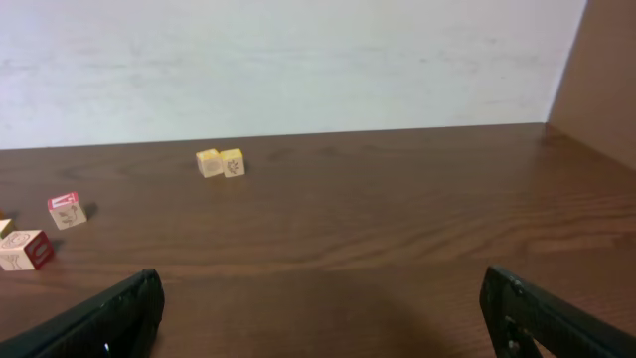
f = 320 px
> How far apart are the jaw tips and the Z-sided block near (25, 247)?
Around 36.3cm.
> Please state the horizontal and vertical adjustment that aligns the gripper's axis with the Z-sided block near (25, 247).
Left by 28.8cm, down by 12.2cm.
